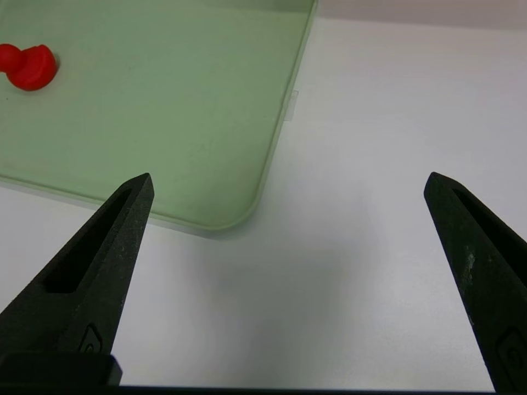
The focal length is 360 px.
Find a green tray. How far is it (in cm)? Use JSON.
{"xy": [177, 109], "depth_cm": 31.8}
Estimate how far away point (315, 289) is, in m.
0.244
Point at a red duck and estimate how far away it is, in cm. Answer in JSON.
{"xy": [24, 66], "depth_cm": 34.1}
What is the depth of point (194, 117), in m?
0.311
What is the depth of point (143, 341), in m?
0.252
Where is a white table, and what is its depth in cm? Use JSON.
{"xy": [396, 137], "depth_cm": 27.4}
